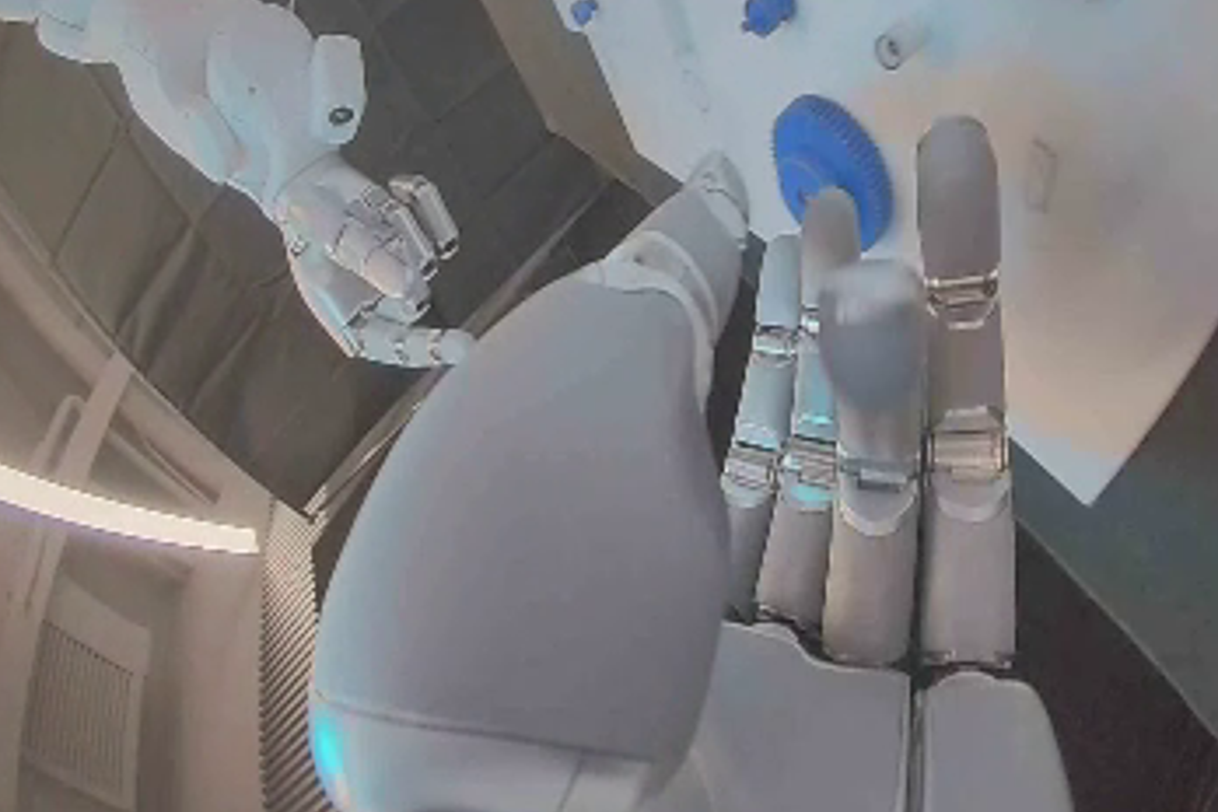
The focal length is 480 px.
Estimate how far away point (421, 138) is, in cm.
111.8
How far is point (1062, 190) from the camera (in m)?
0.104
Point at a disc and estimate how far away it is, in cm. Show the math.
Pixel: (834, 169)
Edge pixels: (776, 119), (885, 228)
Apparent size = sqrt((885 - 776)^2 + (228 - 119)^2) = 154 px
True size: about 5.4 cm
Depth = focal length * true size / apparent size = 480 * 5.4 / 154 = 16.8 cm
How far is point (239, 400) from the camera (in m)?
1.000
